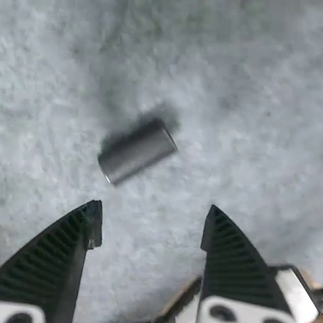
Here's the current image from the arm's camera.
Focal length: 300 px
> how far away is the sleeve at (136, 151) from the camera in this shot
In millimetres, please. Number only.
134
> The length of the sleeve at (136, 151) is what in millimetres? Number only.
35
